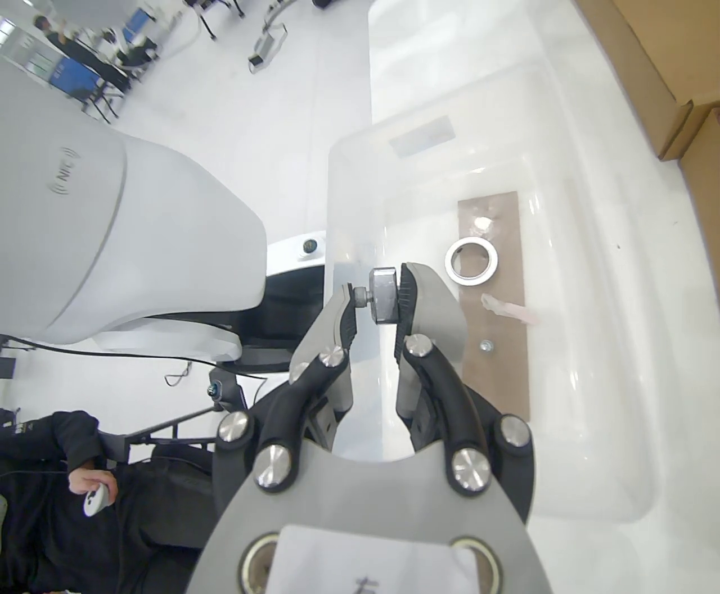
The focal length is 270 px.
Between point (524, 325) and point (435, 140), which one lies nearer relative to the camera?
point (524, 325)

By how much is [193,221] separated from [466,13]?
452 mm

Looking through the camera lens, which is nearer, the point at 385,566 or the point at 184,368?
the point at 385,566

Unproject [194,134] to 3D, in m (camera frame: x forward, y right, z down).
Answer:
(2.146, -1.449, -1.223)

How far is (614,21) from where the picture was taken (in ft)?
0.76

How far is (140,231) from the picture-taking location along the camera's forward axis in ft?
0.74

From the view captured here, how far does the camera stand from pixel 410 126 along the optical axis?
0.821 feet

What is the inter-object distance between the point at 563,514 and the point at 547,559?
3.9 centimetres

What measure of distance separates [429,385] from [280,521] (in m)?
0.05

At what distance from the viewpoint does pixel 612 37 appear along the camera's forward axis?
247 mm

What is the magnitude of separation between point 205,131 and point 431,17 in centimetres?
235.5

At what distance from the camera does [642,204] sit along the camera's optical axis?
0.22 meters

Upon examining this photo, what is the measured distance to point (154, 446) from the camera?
0.84m

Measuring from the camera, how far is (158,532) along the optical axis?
0.61 m

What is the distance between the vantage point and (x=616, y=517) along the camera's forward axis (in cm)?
17.9

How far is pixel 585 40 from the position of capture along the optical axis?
0.28 m

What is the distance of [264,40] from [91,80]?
2469 mm

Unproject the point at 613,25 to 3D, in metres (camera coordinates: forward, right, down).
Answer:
(0.236, 0.237, -0.249)

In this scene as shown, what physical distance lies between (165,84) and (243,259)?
377.1cm

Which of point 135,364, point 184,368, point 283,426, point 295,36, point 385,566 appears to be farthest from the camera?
point 295,36

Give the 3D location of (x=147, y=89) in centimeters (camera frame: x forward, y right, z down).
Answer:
(289.7, -259.7, -224.0)

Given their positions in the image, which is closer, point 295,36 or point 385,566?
point 385,566

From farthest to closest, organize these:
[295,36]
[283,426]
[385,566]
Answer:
[295,36] → [283,426] → [385,566]
